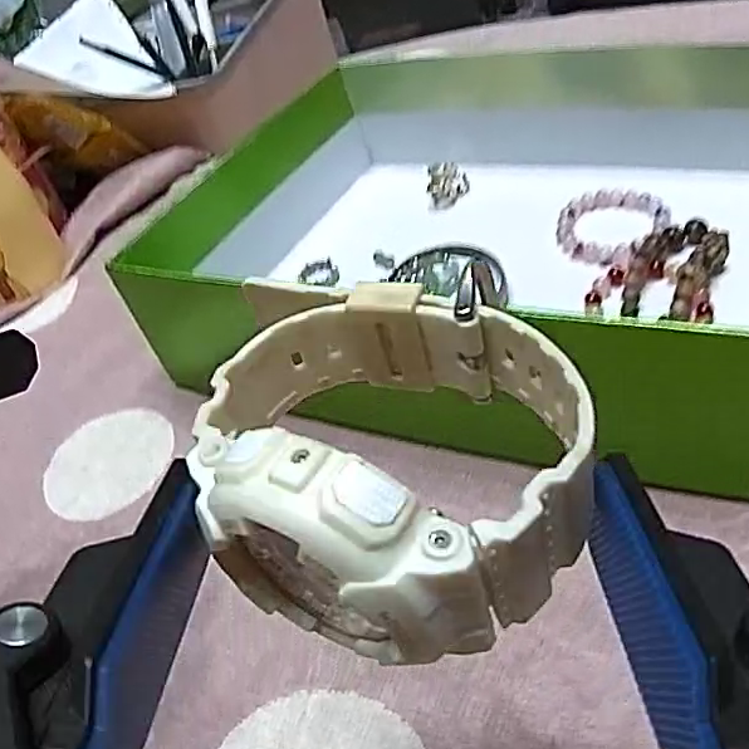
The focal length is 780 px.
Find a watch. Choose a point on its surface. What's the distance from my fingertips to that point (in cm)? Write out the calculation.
Where the fingertips would meet: at (411, 487), depth ~ 12.9 cm
Watch: at (307, 527), depth ~ 9.2 cm
Forward = object depth - fingertip depth = 9.2 - 12.9 = -3.7 cm
Right of the fingertips ~ -1.3 cm
Down from the fingertips ~ -0.5 cm
Total distance = sqrt(forward**2 + right**2 + down**2) = sqrt((-3.7)**2 + (-1.3)**2 + (-0.5)**2) = 4.0 cm
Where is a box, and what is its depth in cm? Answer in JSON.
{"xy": [719, 125], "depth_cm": 36.3}
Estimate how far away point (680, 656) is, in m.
0.071
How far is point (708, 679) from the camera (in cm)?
6.6
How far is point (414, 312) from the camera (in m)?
0.133
